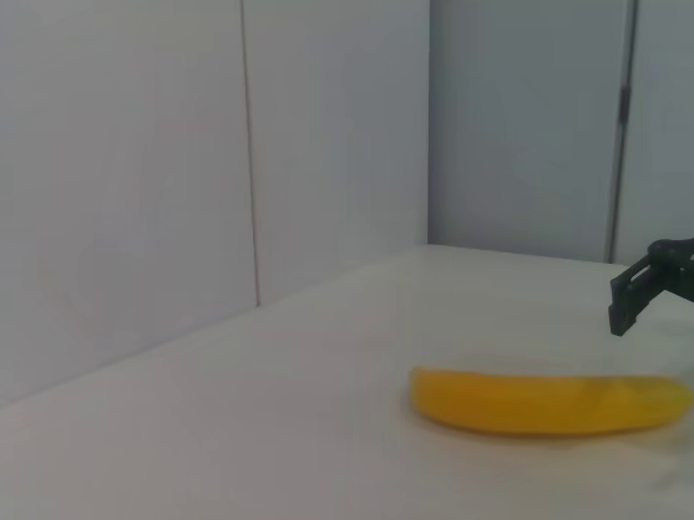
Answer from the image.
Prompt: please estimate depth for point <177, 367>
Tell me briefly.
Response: The camera is separated from point <177, 367> by 660 mm.

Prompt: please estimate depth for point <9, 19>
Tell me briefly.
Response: The camera is separated from point <9, 19> by 543 mm.

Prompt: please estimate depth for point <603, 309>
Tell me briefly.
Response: The camera is separated from point <603, 309> by 810 mm.

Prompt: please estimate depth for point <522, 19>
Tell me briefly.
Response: The camera is separated from point <522, 19> by 1031 mm.

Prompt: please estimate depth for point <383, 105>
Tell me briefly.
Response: The camera is separated from point <383, 105> by 998 mm.

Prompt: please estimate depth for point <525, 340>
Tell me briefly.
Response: The camera is separated from point <525, 340> by 717 mm.

